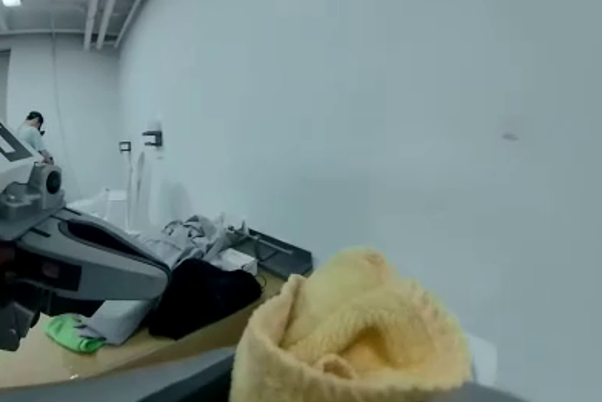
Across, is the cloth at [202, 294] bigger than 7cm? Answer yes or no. Yes
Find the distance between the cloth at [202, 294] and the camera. ~43.1cm
